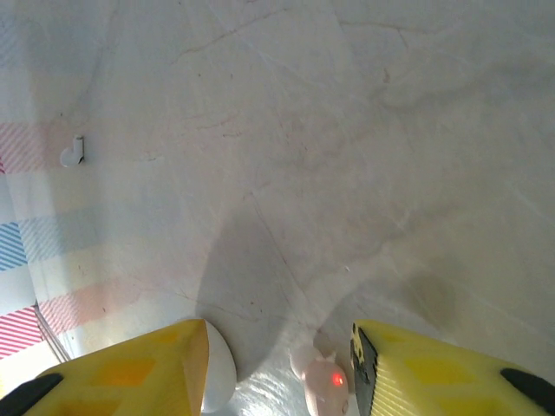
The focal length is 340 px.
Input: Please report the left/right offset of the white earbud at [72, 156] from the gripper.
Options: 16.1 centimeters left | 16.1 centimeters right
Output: 16.1 centimeters left
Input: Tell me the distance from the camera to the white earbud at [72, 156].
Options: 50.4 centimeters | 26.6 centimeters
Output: 26.6 centimeters
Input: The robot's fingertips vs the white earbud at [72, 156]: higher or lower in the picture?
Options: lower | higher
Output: lower
